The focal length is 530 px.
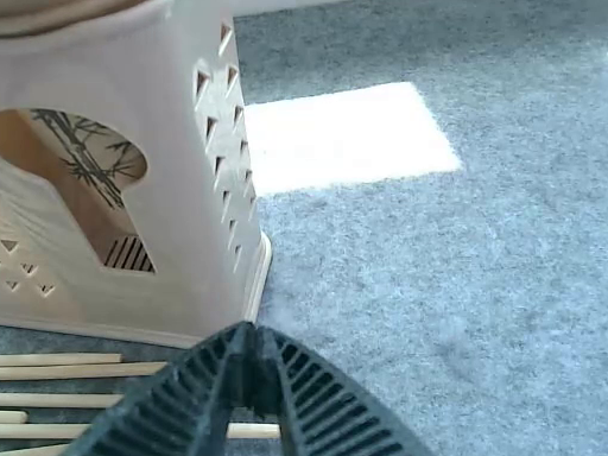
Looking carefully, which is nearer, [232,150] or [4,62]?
[4,62]

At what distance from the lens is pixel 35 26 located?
0.386 feet

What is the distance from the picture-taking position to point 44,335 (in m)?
0.248

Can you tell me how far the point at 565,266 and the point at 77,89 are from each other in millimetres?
231

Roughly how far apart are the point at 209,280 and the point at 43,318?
0.097 metres

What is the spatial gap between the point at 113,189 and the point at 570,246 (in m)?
0.219

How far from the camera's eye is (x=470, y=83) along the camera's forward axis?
1.175ft

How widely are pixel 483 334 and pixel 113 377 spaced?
0.542ft

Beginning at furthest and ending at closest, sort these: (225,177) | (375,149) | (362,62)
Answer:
1. (362,62)
2. (375,149)
3. (225,177)

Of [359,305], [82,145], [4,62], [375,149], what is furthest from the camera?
[375,149]

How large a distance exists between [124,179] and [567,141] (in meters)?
0.262

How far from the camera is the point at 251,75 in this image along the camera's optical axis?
37.5cm

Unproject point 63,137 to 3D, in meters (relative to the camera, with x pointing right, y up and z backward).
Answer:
(-0.068, 0.026, -0.151)

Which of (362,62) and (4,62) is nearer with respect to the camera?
(4,62)

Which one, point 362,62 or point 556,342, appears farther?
point 362,62

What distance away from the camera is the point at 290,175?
0.310 m

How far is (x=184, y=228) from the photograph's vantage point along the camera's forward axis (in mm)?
176

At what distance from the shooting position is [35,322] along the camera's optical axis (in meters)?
0.246

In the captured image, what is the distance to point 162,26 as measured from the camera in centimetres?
12.3

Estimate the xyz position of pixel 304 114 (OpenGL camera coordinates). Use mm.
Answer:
(0, 73, -345)

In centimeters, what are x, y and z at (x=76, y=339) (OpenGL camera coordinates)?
(-10.6, -5.2, -24.7)

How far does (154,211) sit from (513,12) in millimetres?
355

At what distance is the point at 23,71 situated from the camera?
0.128 meters
